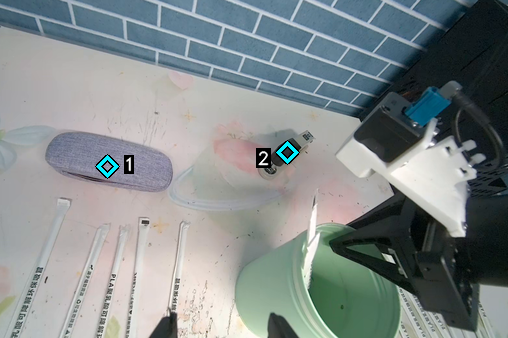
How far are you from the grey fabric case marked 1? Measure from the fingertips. 266 mm.
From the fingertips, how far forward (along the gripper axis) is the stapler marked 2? 309 mm.
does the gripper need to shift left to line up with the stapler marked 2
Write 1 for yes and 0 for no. 0
